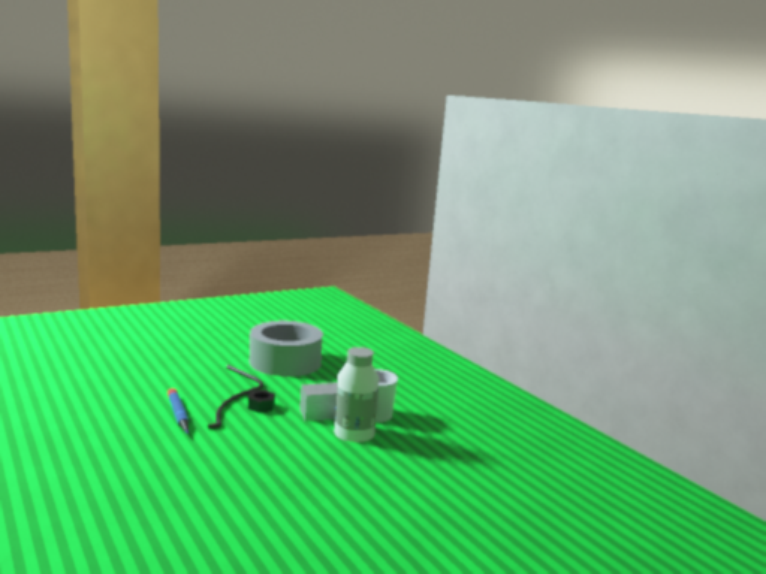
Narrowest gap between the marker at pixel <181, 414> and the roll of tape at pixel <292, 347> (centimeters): 13.5 centimeters
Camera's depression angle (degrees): 16 deg
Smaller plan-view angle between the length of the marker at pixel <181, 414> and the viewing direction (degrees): 26 deg
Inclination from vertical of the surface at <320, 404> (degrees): 0 deg
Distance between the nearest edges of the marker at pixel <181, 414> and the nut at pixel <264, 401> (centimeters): 7.7 centimeters
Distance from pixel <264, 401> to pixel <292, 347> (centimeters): 12.6 centimeters
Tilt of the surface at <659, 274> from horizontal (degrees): 90 deg
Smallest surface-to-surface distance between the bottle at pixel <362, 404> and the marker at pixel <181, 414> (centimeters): 17.2 centimeters
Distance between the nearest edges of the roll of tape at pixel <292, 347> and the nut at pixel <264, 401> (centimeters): 8.6 centimeters
